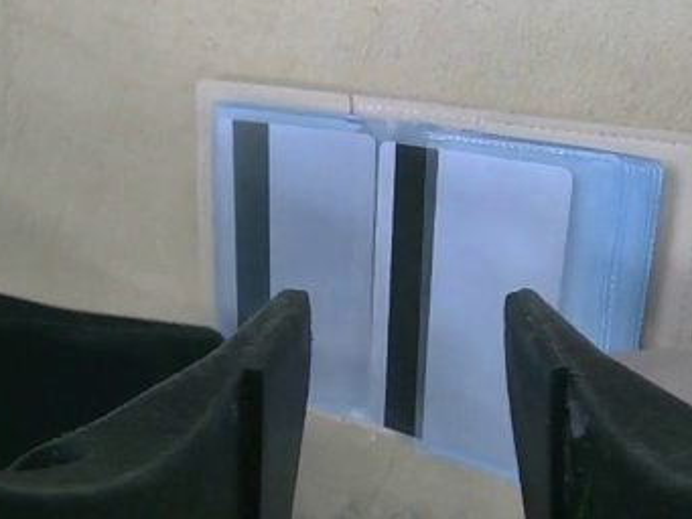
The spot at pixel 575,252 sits 0.201 m from the camera.
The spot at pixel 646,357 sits 0.185 m from the camera.
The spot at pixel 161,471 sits 0.070 m from the camera.
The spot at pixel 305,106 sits 0.239 m from the camera.
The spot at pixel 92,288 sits 0.317 m from the camera.
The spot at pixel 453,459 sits 0.242 m from the camera.
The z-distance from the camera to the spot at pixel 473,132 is 0.210 m.
